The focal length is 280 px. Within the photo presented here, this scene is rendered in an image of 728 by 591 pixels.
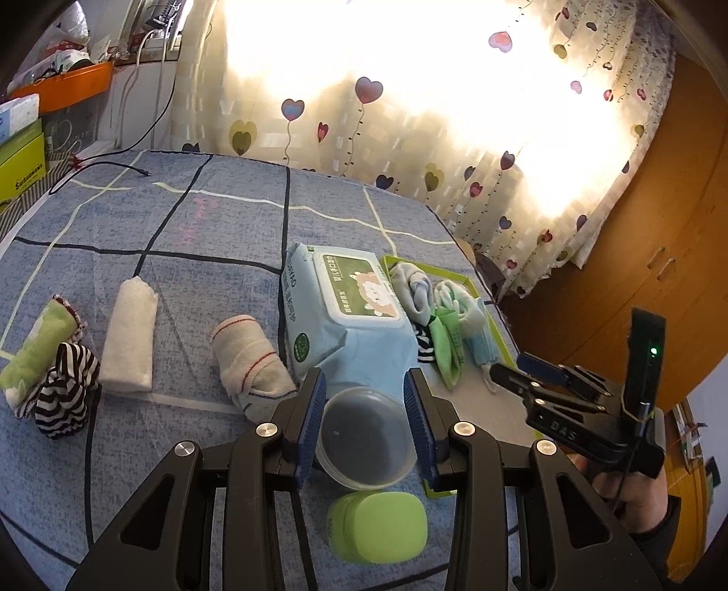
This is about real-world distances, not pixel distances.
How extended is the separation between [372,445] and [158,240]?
307 millimetres

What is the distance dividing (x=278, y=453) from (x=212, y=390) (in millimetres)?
149

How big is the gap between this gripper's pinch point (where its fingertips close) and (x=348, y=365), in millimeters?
65

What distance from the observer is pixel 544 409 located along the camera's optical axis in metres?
0.147

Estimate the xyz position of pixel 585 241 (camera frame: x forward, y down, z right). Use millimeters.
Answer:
(745, -229, 799)

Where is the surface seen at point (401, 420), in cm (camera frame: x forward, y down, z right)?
(17.6, 7.7, 2.7)

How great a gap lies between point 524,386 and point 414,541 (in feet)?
0.462

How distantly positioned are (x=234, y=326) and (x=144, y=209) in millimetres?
259

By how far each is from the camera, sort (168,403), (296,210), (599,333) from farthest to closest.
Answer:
(599,333) → (296,210) → (168,403)

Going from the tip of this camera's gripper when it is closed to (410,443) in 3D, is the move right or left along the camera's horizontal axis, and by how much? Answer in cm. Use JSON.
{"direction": "right", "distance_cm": 3.2}

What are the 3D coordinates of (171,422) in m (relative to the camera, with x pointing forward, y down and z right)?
(0.157, 0.086, -0.140)

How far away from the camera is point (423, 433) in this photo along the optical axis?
8.0 cm

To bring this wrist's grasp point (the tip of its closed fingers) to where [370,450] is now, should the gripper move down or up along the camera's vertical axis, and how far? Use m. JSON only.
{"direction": "down", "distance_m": 0.055}

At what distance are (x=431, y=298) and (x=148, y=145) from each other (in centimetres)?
60.9

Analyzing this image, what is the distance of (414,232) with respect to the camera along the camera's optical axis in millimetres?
512

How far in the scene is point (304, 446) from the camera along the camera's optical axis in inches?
2.95

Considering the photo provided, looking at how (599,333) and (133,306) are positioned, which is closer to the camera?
(133,306)

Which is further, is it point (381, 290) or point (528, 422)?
point (381, 290)

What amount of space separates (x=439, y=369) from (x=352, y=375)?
13.5 centimetres

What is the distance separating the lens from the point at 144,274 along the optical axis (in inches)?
8.66

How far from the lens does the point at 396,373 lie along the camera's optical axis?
21.5 centimetres

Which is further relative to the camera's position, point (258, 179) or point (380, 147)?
point (380, 147)

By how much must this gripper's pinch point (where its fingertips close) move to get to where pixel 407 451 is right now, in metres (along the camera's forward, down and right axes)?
(0.031, 0.060, 0.030)

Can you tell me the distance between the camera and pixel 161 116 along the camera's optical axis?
354 millimetres

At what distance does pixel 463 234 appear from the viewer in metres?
0.867

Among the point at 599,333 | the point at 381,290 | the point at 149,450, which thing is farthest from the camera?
the point at 599,333

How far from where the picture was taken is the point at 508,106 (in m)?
0.529
